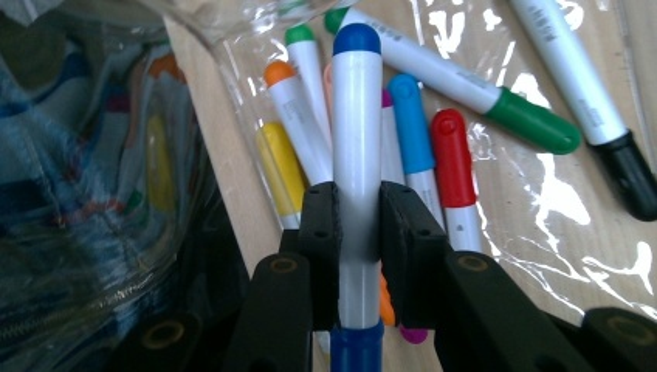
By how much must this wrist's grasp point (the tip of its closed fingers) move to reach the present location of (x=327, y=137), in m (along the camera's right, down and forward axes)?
(-0.009, -0.031, 0.057)

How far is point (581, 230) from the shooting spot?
17.6cm

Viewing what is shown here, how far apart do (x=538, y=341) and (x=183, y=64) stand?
0.190 metres

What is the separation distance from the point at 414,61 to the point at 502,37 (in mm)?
48

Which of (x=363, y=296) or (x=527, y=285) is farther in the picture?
(x=527, y=285)

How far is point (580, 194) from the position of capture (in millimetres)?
174

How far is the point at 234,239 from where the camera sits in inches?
7.67

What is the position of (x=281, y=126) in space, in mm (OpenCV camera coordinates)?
(-24, -30, 172)

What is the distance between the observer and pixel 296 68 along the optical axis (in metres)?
0.167

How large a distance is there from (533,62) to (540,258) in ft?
0.333

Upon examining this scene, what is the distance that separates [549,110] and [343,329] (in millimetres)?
144

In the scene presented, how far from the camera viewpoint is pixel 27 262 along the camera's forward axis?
0.205m

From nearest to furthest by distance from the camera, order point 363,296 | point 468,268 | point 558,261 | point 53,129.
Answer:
point 468,268
point 363,296
point 558,261
point 53,129

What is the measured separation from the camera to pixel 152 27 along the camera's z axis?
0.606 feet

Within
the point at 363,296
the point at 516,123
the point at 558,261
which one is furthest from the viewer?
the point at 558,261

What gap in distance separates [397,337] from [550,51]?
0.167m

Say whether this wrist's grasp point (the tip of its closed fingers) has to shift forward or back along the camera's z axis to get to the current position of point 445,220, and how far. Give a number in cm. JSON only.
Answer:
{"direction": "forward", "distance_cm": 5.6}

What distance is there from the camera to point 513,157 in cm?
17.3

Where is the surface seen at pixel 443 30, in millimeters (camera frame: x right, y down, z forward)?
(57, -77, 166)

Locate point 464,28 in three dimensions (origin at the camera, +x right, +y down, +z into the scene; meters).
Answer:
(0.067, -0.077, 0.165)

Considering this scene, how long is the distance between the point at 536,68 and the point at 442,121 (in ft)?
0.182

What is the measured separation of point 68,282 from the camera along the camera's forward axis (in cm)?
21.4

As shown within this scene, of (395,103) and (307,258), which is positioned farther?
(395,103)

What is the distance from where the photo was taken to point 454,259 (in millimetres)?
74

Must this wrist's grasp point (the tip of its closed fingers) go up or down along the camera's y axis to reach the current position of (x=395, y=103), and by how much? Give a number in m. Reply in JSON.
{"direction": "up", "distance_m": 0.046}

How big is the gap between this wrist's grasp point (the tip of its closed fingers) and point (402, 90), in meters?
0.074

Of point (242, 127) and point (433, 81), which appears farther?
point (242, 127)
